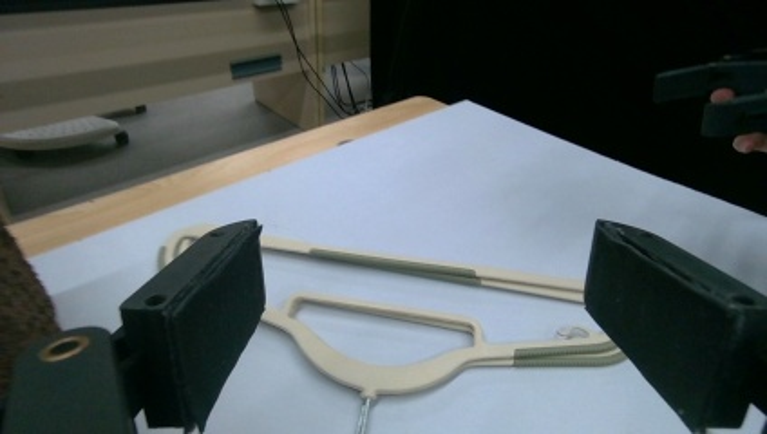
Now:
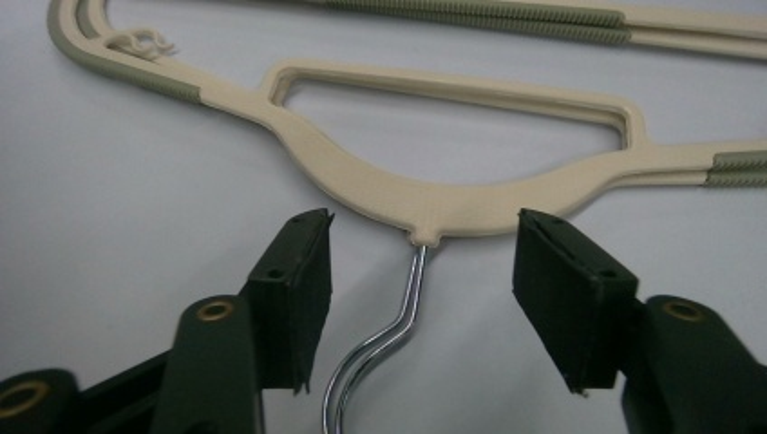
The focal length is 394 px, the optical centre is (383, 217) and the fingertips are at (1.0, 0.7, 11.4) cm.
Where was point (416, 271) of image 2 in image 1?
[364, 414]
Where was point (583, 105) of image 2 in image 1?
[453, 321]
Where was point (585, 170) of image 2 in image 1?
[451, 358]
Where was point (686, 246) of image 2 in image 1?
[504, 400]
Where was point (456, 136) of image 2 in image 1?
[387, 337]
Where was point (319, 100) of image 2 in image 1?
[313, 314]
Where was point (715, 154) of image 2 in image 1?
[515, 349]
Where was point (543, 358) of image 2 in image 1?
out of view
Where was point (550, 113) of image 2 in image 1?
[437, 324]
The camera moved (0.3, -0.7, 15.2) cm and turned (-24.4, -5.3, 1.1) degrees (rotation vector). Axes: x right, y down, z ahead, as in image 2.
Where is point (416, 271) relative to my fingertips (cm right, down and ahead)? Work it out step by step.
Same point in image 1: (364, 414)
Lens distortion: small, but there's too little parallax to triangulate reliably
Estimated depth ≈ 13.5 cm
Right of the camera = (x − centre x) × depth / focal length = (416 − 383) × 13.5 / 394 = 1.1 cm
Down from the camera = (y − centre y) × depth / focal length = (271 − 217) × 13.5 / 394 = 1.9 cm
From the fingertips = (right, down, depth) − fingertips = (1.1, 1.9, 13.5) − (1.0, 0.7, 11.4) = (0.1, 1.2, 2.1) cm
Between the fingers? no
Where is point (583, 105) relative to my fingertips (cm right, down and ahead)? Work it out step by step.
Same point in image 1: (453, 321)
Lens distortion: small
Corrected for the turn = (453, 321) rotated by (24.4, 5.3, -1.1) degrees = (491, 149)
Shift in x = 491 − 583 = -92 px
Pixels from centre = 491 − 383 = 108 px
Depth = (focal length × move right − pixels from centre × move ahead) / shift = (394 × 0.3 − 108 × 15.2) / (-92) = (118.2 − 1641.6) / (-92) = -1523.4 / (-92) = 16.6 cm
Right of the camera = (x − centre x) × depth / focal length = (583 − 383) × 16.6 / 394 = 8.4 cm
Down from the camera = (y − centre y) × depth / focal length = (105 − 217) × 16.6 / 394 = -4.7 cm
From the fingertips = (right, down, depth) − fingertips = (8.4, -4.7, 16.6) − (1.0, 0.7, 11.4) = (7.4, -5.4, 5.2) cm
Between the fingers? no
